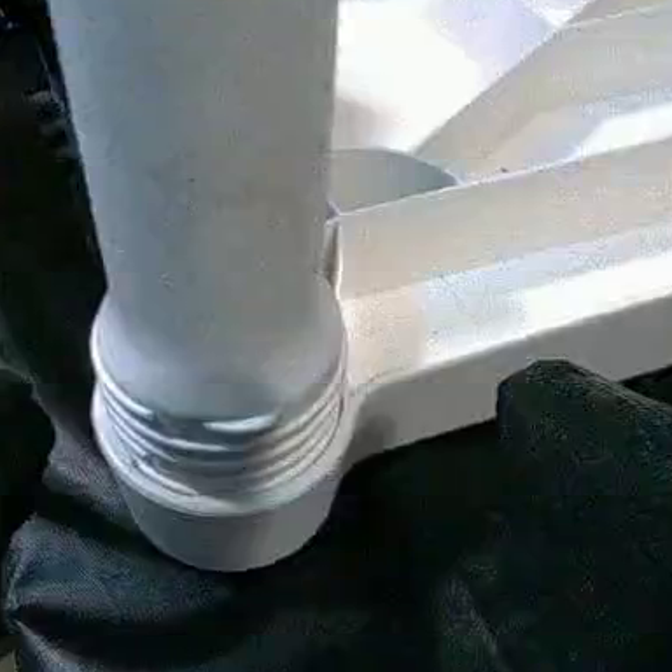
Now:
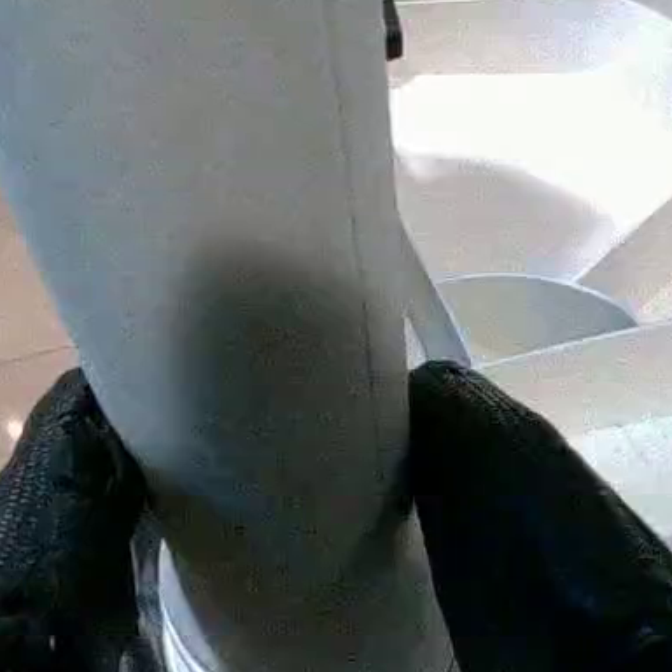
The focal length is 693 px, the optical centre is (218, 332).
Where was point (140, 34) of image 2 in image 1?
out of view
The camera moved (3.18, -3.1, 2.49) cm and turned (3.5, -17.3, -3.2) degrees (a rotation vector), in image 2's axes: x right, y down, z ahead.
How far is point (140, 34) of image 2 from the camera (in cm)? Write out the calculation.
Same point in image 1: out of view, so can't triangulate
Depth ≈ 5.5 cm
